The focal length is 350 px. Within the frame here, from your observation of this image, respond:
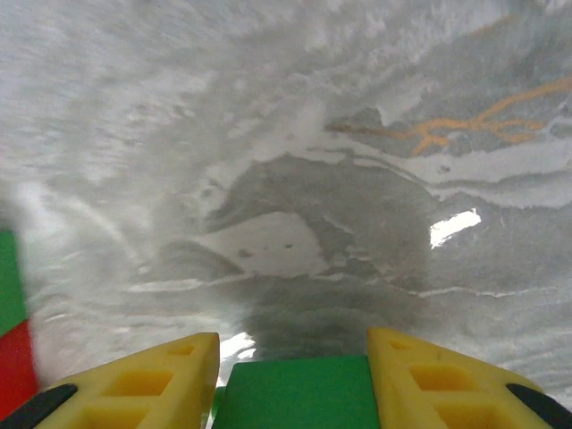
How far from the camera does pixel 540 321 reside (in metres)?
0.095

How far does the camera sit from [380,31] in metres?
0.079

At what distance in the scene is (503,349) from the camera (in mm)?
99

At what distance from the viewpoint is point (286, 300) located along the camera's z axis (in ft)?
0.339

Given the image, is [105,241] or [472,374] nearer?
[472,374]

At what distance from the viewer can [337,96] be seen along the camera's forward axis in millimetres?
84

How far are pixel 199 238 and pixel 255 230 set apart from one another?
0.055 feet

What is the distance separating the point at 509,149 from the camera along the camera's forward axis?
0.083 m

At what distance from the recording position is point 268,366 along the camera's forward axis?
0.095m

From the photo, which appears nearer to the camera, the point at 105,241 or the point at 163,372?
the point at 163,372

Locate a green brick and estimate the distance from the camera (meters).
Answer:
(295, 405), 0.083 meters

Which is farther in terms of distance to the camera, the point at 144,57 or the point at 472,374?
the point at 144,57

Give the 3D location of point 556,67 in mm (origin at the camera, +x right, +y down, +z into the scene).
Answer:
(60, -33, 76)

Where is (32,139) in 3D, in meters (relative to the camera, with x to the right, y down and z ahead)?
(-0.072, -0.021, 0.097)

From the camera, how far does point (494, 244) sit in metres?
0.090

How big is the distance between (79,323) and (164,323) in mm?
31

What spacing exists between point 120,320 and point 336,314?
70 mm

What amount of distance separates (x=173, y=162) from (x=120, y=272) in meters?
0.041
